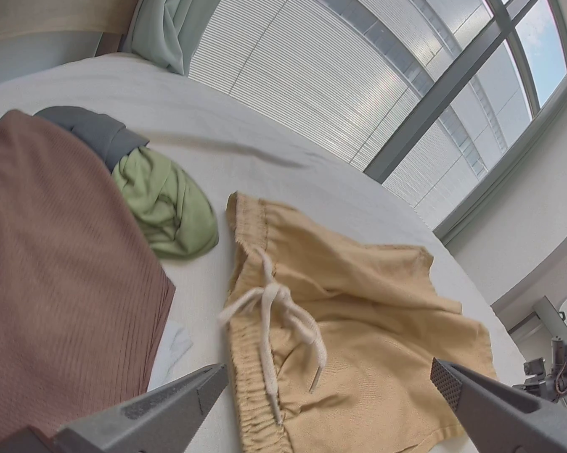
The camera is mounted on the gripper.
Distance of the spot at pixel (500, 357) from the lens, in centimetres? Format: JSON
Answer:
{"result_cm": 35.0}
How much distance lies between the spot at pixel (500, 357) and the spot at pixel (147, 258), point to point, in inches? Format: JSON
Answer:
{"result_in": 31.9}
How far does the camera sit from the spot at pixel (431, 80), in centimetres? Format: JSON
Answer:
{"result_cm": 107.9}
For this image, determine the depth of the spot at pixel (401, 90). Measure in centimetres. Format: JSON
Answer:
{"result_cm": 111.6}
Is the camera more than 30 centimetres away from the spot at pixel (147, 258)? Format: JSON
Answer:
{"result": false}
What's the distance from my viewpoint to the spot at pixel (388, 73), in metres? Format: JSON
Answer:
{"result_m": 1.046}
